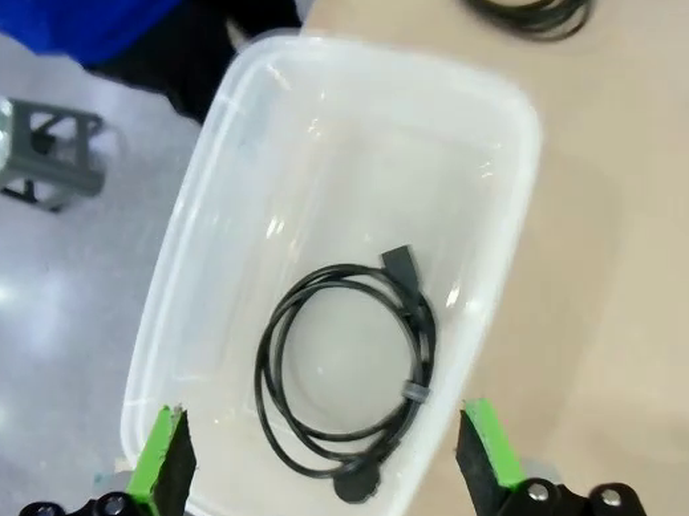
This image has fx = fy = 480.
From the lens, the spot at 343,204 is about 39.3 cm away.
The distance between the lens and the spot at 319,507 is 38.0 cm.
The spot at 351,334 has a depth from the camera of 38.5 cm.
As the crow flies, the spot at 586,198 to the spot at 319,507 is 34.2 cm.
The z-distance from the camera to the spot at 162,389 is 34.1 cm.
Measured point to point, the spot at 177,179 and the spot at 109,471 are 111.2 cm apart.
The spot at 586,198 is at a depth of 34.8 cm.
